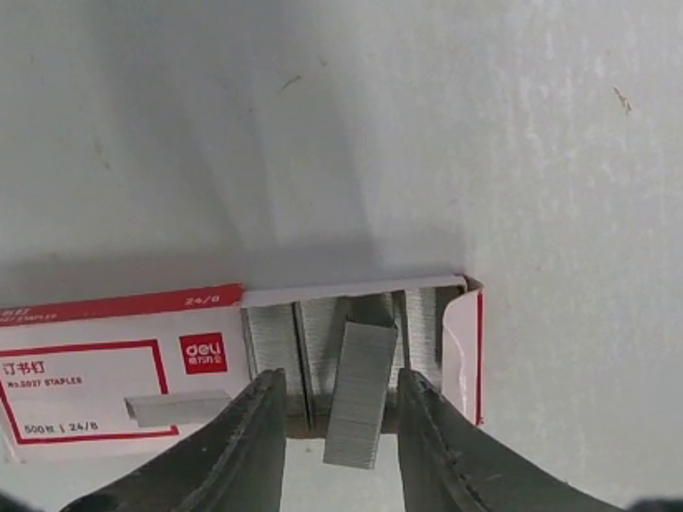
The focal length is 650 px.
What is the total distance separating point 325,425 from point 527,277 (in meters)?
0.062

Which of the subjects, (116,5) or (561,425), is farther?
(561,425)

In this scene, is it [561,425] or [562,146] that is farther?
[561,425]

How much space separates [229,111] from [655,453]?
5.48 inches

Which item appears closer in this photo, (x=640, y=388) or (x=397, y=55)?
(x=397, y=55)

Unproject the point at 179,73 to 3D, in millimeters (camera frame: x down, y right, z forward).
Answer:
(-38, -34, 138)

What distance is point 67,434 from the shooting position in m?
0.158

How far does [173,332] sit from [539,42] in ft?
0.327

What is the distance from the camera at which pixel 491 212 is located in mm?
146

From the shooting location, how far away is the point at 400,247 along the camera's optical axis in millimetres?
150

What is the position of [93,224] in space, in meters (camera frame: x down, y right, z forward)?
(-0.007, -0.057, 0.150)

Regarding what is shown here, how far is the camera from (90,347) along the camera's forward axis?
149 mm

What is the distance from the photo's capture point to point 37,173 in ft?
0.481

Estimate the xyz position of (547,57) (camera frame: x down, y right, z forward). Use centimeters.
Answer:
(-4.0, 4.2, 13.4)

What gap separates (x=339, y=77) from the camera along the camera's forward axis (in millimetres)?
137

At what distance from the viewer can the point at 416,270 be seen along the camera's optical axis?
152mm

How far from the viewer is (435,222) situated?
0.147 meters

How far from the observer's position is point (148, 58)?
0.451ft

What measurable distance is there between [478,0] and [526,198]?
0.042m

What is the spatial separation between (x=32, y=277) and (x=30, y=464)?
0.192ft
